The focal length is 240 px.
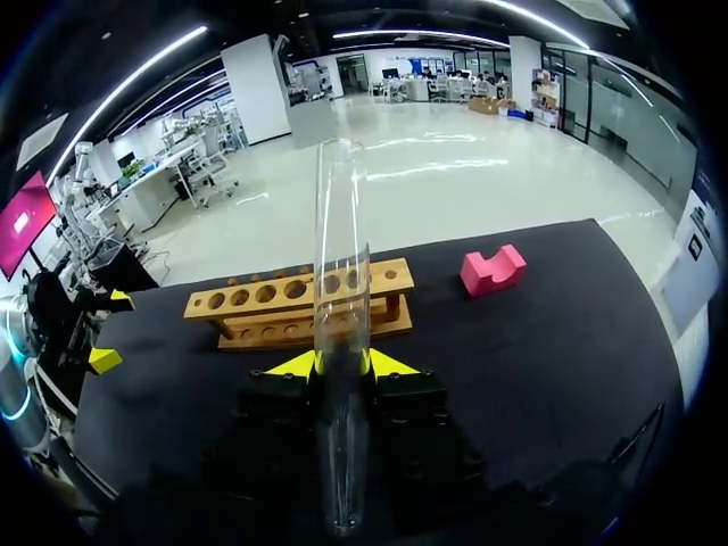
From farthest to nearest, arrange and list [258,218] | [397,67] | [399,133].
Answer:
[397,67], [399,133], [258,218]

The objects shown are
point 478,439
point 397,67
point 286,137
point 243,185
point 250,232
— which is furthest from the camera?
point 397,67

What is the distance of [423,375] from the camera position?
0.087 meters

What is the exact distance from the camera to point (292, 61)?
13.724 feet

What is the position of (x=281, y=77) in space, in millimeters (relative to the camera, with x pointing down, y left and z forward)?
(-3594, 1301, 3449)

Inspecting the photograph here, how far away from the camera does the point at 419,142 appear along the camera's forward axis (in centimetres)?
288.6

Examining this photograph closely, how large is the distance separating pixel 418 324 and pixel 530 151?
391.3 centimetres

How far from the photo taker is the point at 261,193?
2471 mm

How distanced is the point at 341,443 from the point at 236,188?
3.231 m

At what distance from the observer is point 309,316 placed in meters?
0.272

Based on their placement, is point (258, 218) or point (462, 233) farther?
point (258, 218)

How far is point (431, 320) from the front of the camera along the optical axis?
0.855 ft

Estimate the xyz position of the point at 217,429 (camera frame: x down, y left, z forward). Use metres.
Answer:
(0.183, 0.146, 0.191)

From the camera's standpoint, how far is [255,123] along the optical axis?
12.918ft

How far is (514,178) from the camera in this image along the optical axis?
2.016 m

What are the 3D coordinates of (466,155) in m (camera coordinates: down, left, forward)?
(-1.343, -1.439, 2.474)

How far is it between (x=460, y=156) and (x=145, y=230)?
4481mm

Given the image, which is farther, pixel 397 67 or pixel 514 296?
pixel 397 67

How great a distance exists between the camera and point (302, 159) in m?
3.018

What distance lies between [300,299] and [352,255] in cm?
11.6

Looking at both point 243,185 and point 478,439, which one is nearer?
point 478,439

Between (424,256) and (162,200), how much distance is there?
4035mm

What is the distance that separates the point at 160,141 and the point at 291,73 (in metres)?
3.234
